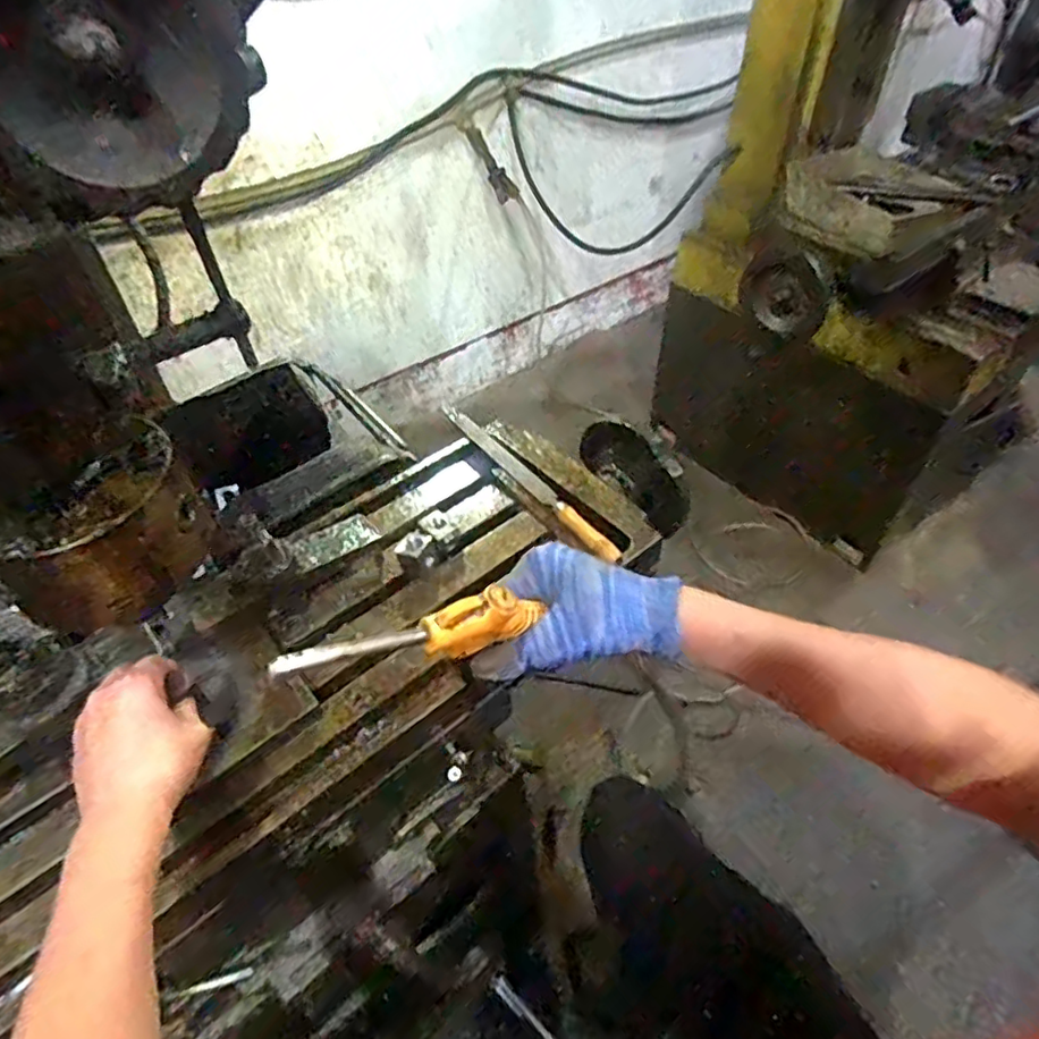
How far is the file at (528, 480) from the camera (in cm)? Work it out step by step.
Endpoints: (444, 409), (617, 564)
Actual span ~ 23.9 cm
Span in pixels = sqrt((617 - 444)**2 + (564 - 409)**2) = 232 px
Focal length ~ 680 px
Depth = focal length * actual span / span in pixels = 680 * 23.9 / 232 = 70.1 cm
